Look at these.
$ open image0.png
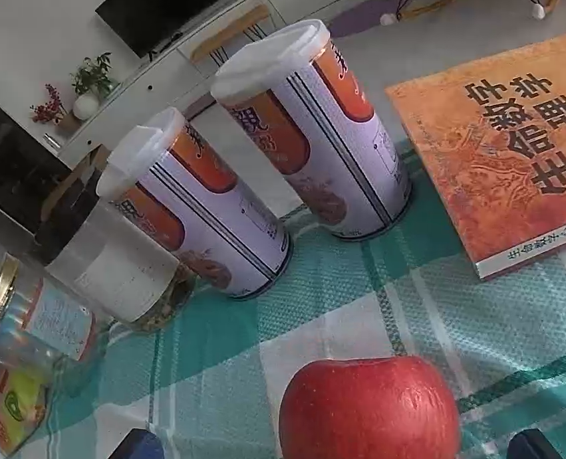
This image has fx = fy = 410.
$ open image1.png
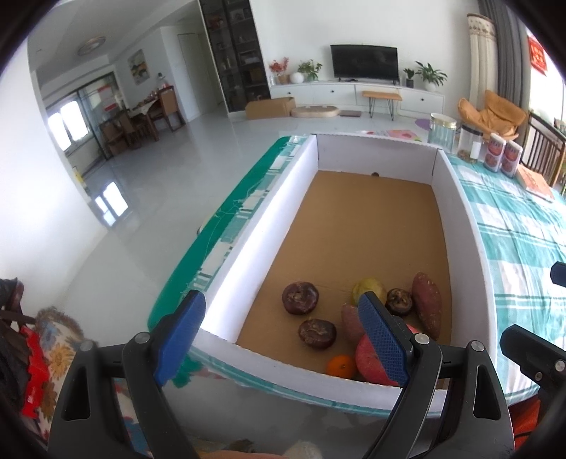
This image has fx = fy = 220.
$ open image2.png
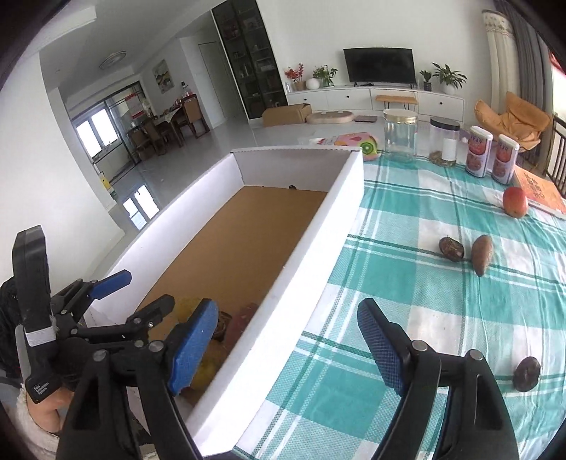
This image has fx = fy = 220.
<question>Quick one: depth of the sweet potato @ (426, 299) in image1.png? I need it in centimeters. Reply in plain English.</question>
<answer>From where the picture was taken, the sweet potato @ (426, 299) in image1.png is about 22.2cm away.</answer>
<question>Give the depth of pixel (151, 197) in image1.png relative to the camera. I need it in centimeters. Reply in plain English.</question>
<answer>The depth at pixel (151, 197) in image1.png is 185.5cm.</answer>
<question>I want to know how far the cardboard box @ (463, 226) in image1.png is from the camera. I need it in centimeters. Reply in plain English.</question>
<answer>The cardboard box @ (463, 226) in image1.png is at a depth of 23.5cm.</answer>
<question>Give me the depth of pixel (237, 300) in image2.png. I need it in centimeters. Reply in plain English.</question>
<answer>The depth of pixel (237, 300) in image2.png is 30.1cm.</answer>
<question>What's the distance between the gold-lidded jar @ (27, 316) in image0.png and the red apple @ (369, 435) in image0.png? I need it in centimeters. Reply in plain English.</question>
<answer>Between the gold-lidded jar @ (27, 316) in image0.png and the red apple @ (369, 435) in image0.png, the distance is 30.3cm.</answer>
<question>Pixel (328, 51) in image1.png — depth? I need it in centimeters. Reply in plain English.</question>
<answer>In camera coordinates, pixel (328, 51) in image1.png has a depth of 206.1cm.</answer>
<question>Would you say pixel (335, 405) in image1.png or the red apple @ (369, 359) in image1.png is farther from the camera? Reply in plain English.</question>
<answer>Depth comparison of pixel (335, 405) in image1.png and the red apple @ (369, 359) in image1.png: the farther is the red apple @ (369, 359) in image1.png.</answer>
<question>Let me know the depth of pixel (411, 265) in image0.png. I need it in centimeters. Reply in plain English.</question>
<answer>The camera sees pixel (411, 265) in image0.png at a depth of 20.8cm.</answer>
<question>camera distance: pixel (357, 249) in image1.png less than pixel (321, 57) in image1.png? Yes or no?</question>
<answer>yes</answer>
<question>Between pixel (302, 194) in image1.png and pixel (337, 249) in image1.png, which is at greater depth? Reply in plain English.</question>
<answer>Comparing pixel (302, 194) in image1.png with pixel (337, 249) in image1.png, the object at greater depth is pixel (302, 194) in image1.png.</answer>
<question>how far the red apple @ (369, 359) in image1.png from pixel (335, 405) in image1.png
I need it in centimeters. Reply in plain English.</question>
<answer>Measured in 3D, the distance from the red apple @ (369, 359) in image1.png to pixel (335, 405) in image1.png is 7.3cm.</answer>
